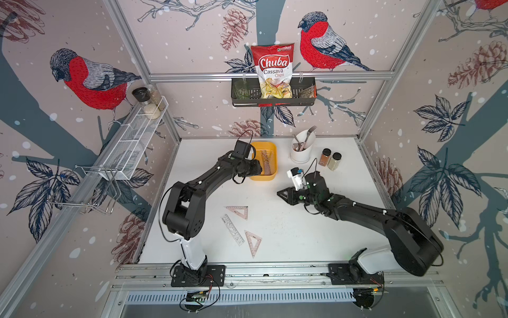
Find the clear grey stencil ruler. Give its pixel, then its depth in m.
(267, 237), 0.846 m
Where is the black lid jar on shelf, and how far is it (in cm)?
(143, 94), 78.8 cm
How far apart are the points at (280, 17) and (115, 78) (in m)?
0.713
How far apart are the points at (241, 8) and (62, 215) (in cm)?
91.3
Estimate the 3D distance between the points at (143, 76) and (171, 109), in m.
0.232
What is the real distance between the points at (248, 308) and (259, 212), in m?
0.357
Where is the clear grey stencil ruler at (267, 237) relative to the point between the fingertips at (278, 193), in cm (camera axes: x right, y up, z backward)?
-5.2, -19.0, 0.6
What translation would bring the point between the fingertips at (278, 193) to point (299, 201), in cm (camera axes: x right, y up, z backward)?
7.4, -1.0, 9.3
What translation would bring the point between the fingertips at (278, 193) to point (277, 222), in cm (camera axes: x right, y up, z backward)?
0.0, -13.9, -3.3
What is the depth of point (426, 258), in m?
0.430
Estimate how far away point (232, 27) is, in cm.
81.7
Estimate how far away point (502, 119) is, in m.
0.538
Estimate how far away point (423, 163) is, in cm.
80.4
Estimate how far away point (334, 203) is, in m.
0.642
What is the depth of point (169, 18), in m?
0.781
